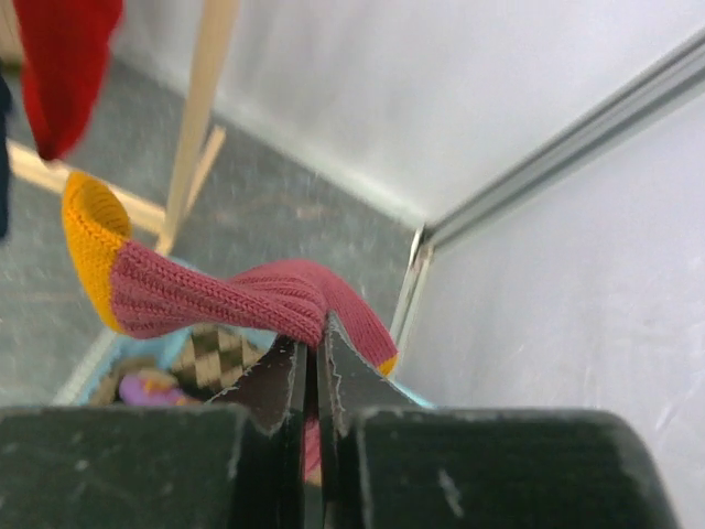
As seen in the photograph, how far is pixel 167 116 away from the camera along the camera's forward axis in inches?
20.62

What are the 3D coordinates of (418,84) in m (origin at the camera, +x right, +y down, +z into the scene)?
(0.064, -0.178, 0.477)

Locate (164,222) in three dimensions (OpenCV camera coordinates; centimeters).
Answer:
(-17.2, -3.9, 42.4)

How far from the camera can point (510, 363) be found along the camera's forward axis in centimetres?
40.3

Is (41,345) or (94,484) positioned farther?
(41,345)

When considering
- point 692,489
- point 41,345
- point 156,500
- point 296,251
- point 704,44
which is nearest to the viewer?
point 156,500

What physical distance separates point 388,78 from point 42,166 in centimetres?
33.9

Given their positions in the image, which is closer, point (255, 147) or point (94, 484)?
point (94, 484)

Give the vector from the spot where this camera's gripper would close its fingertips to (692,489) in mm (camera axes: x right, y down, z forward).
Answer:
(175, 91, 90)

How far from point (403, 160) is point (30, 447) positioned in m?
0.56

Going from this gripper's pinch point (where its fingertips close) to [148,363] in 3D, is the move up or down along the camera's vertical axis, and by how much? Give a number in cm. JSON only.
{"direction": "down", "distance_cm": 7.2}

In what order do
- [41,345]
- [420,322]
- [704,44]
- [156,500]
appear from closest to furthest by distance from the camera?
[156,500]
[704,44]
[41,345]
[420,322]

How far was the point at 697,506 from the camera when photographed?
0.767 feet

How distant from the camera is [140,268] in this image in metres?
0.11

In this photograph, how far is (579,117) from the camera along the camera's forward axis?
1.481 ft

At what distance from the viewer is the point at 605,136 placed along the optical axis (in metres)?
0.43

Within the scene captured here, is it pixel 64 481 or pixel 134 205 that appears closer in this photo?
pixel 64 481

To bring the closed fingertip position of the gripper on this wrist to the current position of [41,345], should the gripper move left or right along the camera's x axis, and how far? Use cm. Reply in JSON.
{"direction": "left", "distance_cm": 25.9}

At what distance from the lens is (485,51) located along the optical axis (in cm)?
43.0

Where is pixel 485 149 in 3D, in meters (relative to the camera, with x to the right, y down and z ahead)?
(0.140, -0.122, 0.516)

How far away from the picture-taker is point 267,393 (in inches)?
3.24

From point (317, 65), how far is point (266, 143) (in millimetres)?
119

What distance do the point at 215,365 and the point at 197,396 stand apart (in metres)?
0.04

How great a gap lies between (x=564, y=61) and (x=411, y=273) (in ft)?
0.93

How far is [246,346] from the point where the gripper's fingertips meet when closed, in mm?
324

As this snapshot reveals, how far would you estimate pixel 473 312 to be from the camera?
1.609ft
